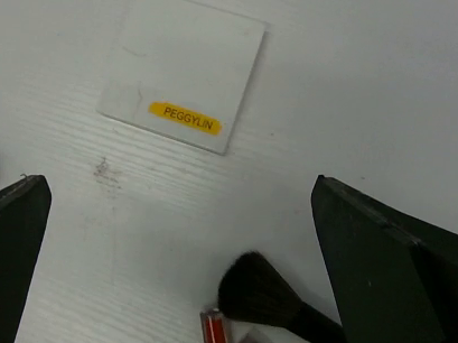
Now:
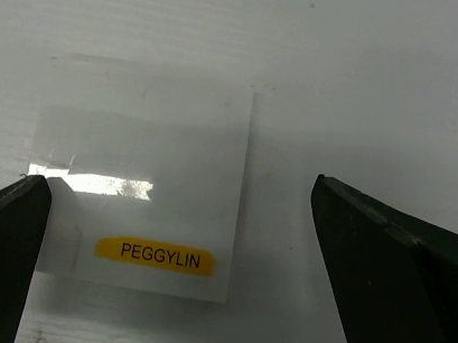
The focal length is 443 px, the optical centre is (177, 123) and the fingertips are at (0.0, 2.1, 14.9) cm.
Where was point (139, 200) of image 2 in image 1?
[180, 82]
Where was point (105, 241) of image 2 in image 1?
[155, 104]
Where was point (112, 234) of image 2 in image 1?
[160, 100]
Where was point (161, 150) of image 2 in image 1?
[199, 55]
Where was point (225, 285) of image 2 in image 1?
[225, 142]
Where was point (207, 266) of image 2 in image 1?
[216, 129]
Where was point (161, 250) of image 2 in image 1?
[189, 115]
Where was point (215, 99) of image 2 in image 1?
[238, 28]
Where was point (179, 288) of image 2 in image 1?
[197, 140]
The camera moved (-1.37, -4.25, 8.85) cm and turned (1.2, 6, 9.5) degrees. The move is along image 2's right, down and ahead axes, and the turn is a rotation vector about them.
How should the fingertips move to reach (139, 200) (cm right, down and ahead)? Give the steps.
Match in image 1: (180, 82)
Lens distortion: small
Without the rotation = (180, 82) rotated by (-1.2, -6, -9.5) degrees = (128, 95)
Disparity in y = 95 - 200 = -105 px
Pixels from centre = 95 - 123 = -28 px
Depth = (focal length * move down - pixels from centre * move ahead) / disparity = (443 * (-4.25) - (-28) * 8.85) / (-105) = (-1882.75 - (-247.8)) / (-105) = -1634.95 / (-105) = 15.6 cm
Right of the camera = (x - centre x) * depth / focal length = (139 - 177) * 15.6 / 443 = -1.3 cm
Down from the camera = (y - centre y) * depth / focal length = (200 - 123) * 15.6 / 443 = 2.7 cm
From the fingertips = (right, down, depth) - fingertips = (-1.3, 2.7, 15.6) - (0.0, 2.1, 14.9) = (-1.3, 0.6, 0.7) cm
Would the fingertips close on that exact spot? yes
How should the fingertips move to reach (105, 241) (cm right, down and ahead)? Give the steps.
Match in image 1: (155, 104)
Lens distortion: small
Without the rotation = (155, 104) rotated by (-1.2, -6, -9.5) degrees = (106, 121)
Disparity in y = 121 - 241 = -120 px
Pixels from centre = 121 - 123 = -2 px
Depth = (focal length * move down - pixels from centre * move ahead) / disparity = (443 * (-4.25) - (-2) * 8.85) / (-120) = (-1882.75 - (-17.7)) / (-120) = -1865.05 / (-120) = 15.5 cm
Right of the camera = (x - centre x) * depth / focal length = (105 - 177) * 15.5 / 443 = -2.5 cm
Down from the camera = (y - centre y) * depth / focal length = (241 - 123) * 15.5 / 443 = 4.1 cm
From the fingertips = (right, down, depth) - fingertips = (-2.5, 4.1, 15.5) - (0.0, 2.1, 14.9) = (-2.5, 2.0, 0.6) cm
Would the fingertips close on that exact spot? maybe
